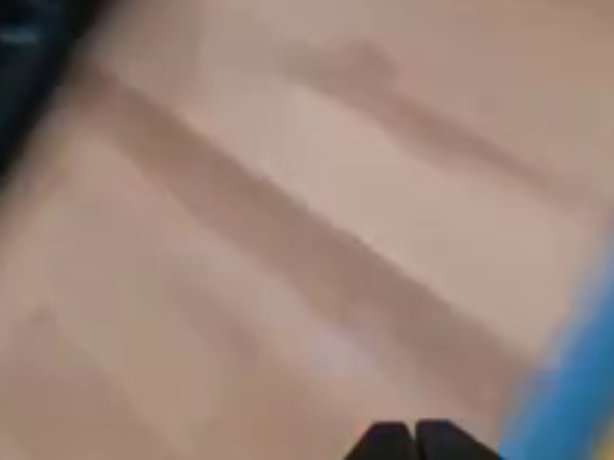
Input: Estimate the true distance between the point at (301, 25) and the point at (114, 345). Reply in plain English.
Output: That's roughly 13.6 centimetres.
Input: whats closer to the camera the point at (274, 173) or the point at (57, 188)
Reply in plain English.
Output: The point at (274, 173), it seems.
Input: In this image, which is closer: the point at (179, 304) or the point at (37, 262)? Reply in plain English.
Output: The nearer one is the point at (179, 304).
